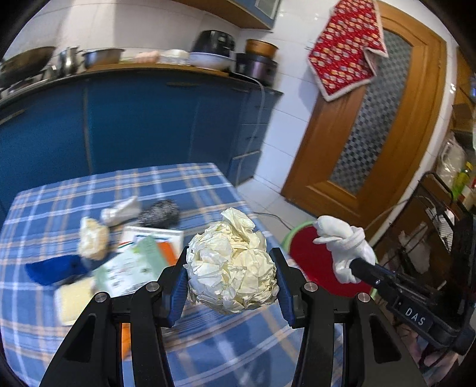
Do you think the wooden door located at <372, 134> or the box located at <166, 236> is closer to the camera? the box
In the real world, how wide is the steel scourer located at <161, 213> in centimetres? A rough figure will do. 4 cm
